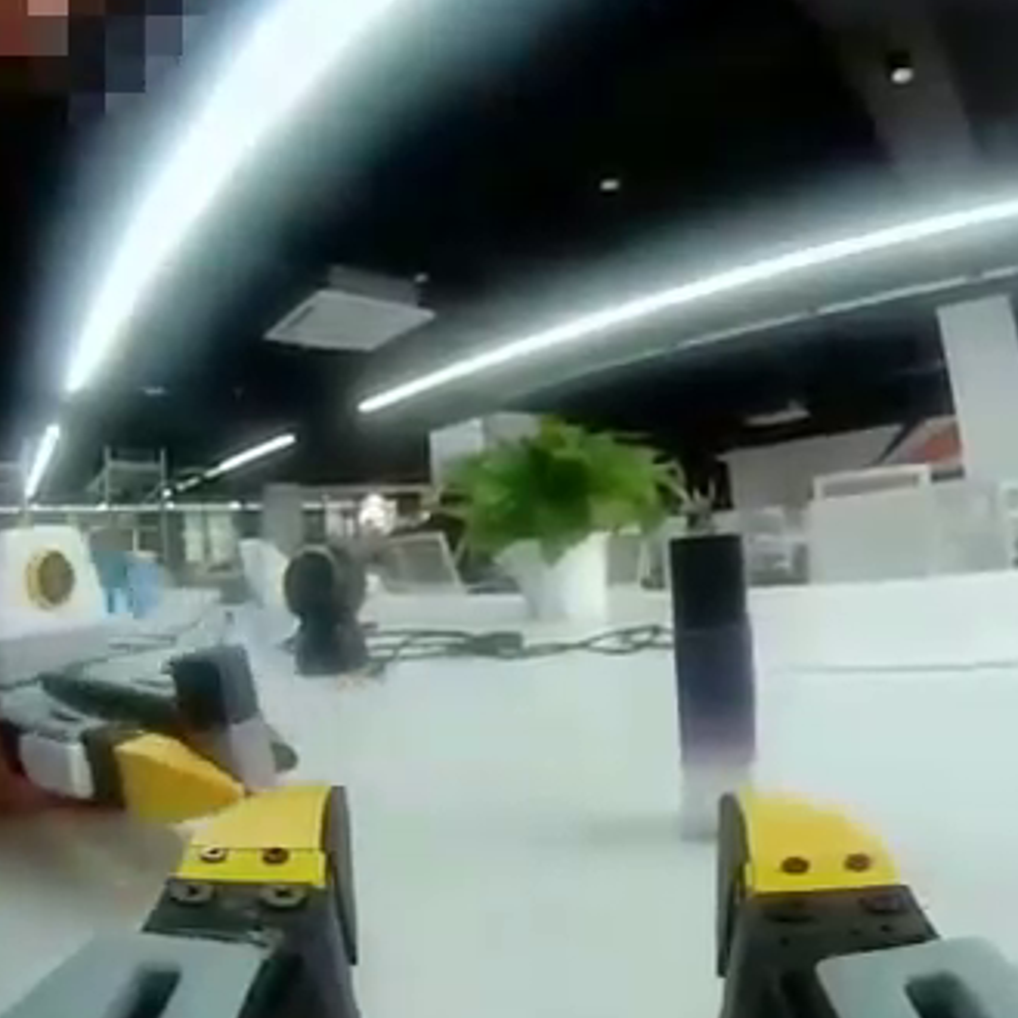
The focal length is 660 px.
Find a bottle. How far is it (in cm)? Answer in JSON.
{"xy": [716, 666], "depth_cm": 22.8}
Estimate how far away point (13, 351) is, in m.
3.309
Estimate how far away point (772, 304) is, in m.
4.406
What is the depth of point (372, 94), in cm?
223.0
